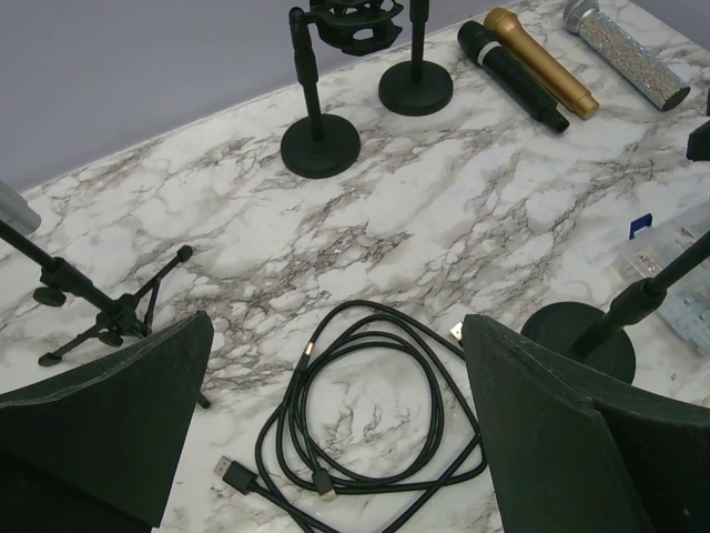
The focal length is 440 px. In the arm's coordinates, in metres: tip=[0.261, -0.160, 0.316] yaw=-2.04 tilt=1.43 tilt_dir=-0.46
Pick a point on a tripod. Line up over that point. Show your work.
Tripod: at (117, 319)
Going straight down, the gripper lands at: (370, 459)
Gap right in the picture ~ -0.240 m
Gap up in the picture ~ 0.118 m
Picture right, in the arm's axes = (cos(yaw), sin(yaw)) = (cos(-2.04), sin(-2.04)) = (-0.452, -0.892)
Picture up, in the arm's axes = (-sin(yaw), cos(yaw)) = (0.892, -0.452)
Move = gap right * picture right + gap up * picture up = -0.240 * (-0.452, -0.892) + 0.118 * (0.892, -0.452) = (0.214, 0.161) m
Goal = tip + move = (0.261, -0.160) + (0.214, 0.161) = (0.475, 0.001) m
Length of the move = sqrt(0.214**2 + 0.161**2) = 0.268 m
Lined up already (within 0.02 m)? 0.268 >= 0.02, so no
